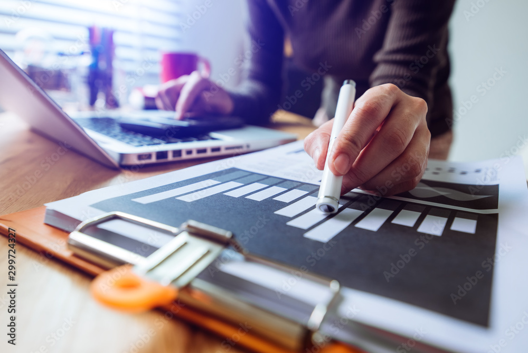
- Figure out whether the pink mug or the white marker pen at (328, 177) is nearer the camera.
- That would be the white marker pen.
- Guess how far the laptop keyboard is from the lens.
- The laptop keyboard sits about 491 mm away.
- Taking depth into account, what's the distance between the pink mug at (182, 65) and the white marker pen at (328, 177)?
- Around 723 mm, point to point.
